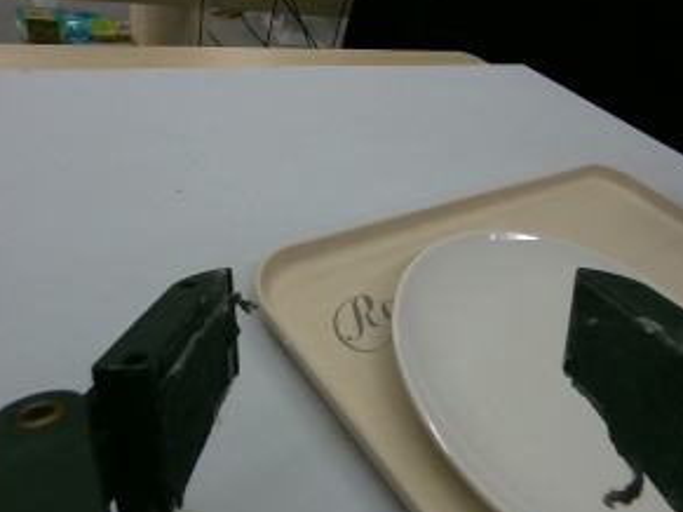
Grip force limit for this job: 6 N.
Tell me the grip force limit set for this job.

6 N

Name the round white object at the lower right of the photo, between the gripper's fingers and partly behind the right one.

It is a white plate.

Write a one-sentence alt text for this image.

A robot gripper's two dark, worn fingers reach over a white table where a white plate sits on a beige tray.

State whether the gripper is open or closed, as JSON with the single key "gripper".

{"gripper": "open"}

So how far away from us is the plate @ (501,337) in this picture? A rough figure will do. Say it as you would aloud.

Twenty-six centimetres.

